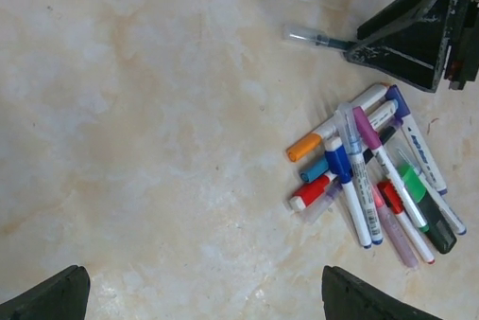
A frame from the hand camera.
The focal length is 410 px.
the orange cap located at (303, 147) side relative to gripper (left/right) = right
tool tip to the orange cap located at (303, 147) along axis (millimetres) = 186
